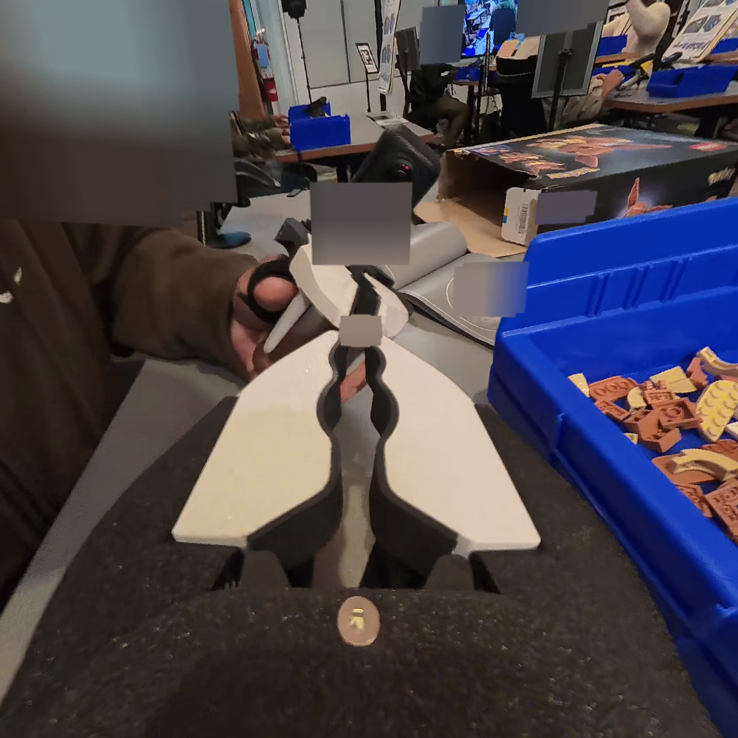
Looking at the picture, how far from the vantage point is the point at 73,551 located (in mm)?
213

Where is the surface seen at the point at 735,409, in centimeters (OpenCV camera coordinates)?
(20.0, 2.2, 20.8)

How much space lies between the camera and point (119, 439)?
0.912 feet

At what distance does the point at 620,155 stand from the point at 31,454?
0.673 meters

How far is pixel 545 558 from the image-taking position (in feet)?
0.207

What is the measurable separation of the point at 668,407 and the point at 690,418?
1.3cm

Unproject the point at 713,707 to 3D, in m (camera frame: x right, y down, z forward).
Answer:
(0.108, 0.106, 0.121)

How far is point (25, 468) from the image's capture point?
214mm

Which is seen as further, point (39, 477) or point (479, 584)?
point (39, 477)

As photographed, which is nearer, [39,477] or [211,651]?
[211,651]

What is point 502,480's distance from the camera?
7.6cm

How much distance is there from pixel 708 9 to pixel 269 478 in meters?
3.380

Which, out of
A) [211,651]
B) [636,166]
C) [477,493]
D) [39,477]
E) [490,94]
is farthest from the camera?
[490,94]

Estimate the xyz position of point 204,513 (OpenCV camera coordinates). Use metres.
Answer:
(-0.030, 0.026, 0.067)

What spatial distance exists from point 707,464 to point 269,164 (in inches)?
75.27

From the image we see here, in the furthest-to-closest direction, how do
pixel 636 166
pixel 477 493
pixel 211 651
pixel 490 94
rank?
1. pixel 490 94
2. pixel 636 166
3. pixel 477 493
4. pixel 211 651

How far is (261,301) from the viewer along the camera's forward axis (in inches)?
7.56

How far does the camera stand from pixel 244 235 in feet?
1.953

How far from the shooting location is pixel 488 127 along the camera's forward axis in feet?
12.231

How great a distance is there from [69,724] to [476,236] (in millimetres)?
543

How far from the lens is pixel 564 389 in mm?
175

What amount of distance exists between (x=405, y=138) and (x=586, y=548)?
239 mm

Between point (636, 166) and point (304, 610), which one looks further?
point (636, 166)
